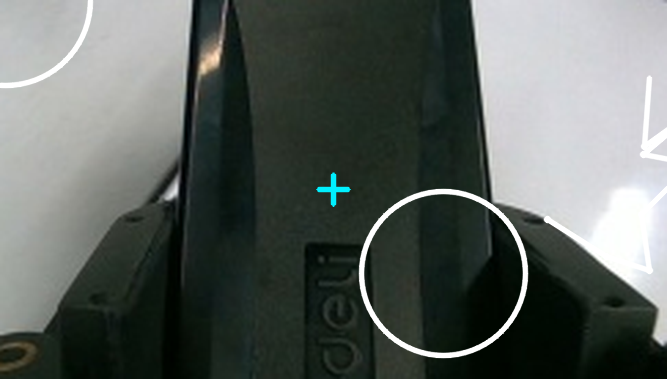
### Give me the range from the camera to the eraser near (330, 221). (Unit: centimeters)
8.1 centimetres

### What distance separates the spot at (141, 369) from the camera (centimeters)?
6.7 centimetres

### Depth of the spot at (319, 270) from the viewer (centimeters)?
7.9 centimetres

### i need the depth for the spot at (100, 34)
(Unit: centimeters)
18.7 centimetres

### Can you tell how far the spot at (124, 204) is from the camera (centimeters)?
16.4 centimetres

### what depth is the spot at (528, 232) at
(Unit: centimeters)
8.6 centimetres

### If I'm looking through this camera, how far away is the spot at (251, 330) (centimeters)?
7.5 centimetres

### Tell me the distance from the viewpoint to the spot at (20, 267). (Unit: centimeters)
15.2 centimetres

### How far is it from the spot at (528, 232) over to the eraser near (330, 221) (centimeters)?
2.8 centimetres

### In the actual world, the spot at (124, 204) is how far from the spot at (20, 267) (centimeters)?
3.2 centimetres

